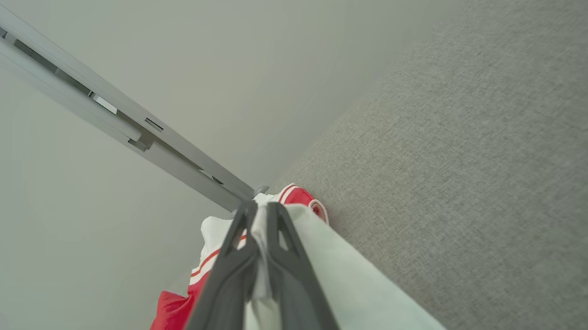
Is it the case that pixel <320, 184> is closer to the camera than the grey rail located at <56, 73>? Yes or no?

Yes.

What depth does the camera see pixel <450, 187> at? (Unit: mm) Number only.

176

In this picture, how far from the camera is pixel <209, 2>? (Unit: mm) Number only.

496

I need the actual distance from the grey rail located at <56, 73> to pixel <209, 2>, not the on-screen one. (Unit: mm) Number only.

285

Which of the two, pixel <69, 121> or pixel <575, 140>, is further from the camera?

pixel <69, 121>

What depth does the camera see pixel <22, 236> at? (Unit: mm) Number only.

561

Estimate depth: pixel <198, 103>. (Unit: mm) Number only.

555

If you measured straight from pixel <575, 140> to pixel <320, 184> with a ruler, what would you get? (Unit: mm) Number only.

159

